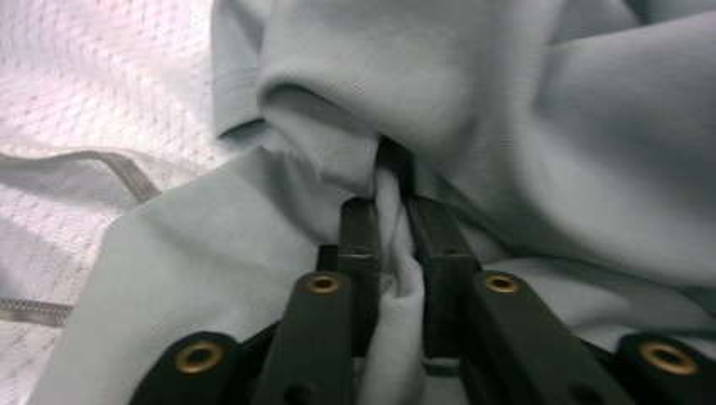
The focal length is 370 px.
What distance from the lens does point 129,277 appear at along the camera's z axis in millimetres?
80

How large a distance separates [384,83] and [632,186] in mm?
59

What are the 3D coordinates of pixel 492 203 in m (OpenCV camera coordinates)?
(0.032, 0.000, 0.086)

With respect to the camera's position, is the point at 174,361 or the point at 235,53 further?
the point at 235,53

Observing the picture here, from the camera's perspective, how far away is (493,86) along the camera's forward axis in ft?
0.25

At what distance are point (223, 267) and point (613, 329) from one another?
0.09m

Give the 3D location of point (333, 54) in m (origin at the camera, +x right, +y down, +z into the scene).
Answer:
(-0.005, -0.032, 0.079)

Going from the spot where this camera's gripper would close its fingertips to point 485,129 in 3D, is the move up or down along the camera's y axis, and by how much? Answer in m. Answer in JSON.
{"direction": "up", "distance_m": 0.023}

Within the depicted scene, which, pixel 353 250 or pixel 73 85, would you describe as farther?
pixel 73 85

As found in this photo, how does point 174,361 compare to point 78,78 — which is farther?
point 78,78

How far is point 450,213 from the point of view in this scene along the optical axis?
0.307 ft

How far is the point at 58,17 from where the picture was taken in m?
0.15

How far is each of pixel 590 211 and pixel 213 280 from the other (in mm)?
85

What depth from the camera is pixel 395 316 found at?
0.237 ft

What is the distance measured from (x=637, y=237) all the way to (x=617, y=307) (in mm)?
19

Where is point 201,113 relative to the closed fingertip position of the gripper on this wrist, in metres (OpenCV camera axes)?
(-0.065, -0.039, 0.021)

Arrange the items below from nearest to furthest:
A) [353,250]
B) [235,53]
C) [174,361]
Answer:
[174,361]
[353,250]
[235,53]

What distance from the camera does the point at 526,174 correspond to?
0.08 m

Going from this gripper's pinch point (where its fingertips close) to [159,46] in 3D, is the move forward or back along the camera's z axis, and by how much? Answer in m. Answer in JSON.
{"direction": "forward", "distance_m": 0.037}

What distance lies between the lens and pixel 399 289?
0.08 metres

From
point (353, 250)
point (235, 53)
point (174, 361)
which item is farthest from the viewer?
point (235, 53)

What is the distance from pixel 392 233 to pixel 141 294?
2.24 inches

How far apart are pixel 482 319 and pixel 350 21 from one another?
0.07 meters

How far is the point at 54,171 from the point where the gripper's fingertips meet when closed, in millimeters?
113

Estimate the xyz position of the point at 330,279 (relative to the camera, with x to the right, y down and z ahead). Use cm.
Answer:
(-0.5, 1.5, 7.1)

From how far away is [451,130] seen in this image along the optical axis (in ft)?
0.26

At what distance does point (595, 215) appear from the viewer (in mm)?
80
